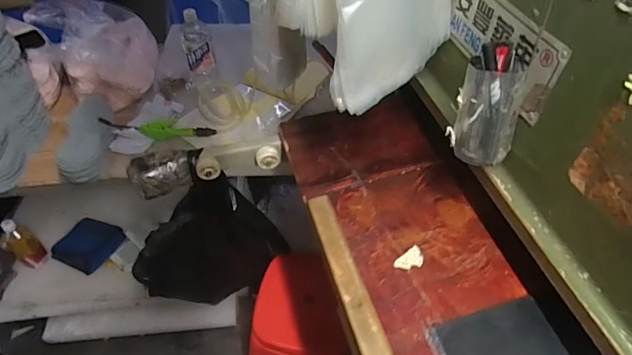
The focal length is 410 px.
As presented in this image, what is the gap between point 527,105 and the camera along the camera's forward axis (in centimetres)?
47.9

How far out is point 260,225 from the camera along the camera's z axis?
38.91 inches

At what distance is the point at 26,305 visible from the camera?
1173 mm

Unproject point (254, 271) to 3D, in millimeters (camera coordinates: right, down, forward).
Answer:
(-166, 252, 1092)

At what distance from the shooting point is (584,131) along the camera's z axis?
1.344 feet

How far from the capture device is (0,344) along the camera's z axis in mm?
1355

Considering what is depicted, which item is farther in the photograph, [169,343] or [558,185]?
[169,343]

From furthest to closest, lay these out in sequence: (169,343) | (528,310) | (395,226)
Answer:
(169,343) > (395,226) > (528,310)

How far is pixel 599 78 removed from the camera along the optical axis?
380mm

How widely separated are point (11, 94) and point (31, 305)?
639 mm

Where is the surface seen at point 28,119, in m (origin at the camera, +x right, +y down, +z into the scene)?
(-0.677, -0.136, 0.955)

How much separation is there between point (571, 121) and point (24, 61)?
118.0 centimetres

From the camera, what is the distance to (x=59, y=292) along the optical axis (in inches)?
47.10

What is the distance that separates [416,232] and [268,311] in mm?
537

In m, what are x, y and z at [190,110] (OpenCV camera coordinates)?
(-0.337, -0.180, 1.088)

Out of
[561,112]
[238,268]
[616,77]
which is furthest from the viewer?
[238,268]

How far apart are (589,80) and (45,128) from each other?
1.128 meters

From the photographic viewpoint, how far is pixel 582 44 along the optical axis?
39.0cm

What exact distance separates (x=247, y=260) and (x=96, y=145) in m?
0.452

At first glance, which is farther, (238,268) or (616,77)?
(238,268)

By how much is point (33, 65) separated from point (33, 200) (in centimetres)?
57.7

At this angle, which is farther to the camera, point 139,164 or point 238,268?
point 238,268

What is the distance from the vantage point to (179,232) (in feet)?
2.861
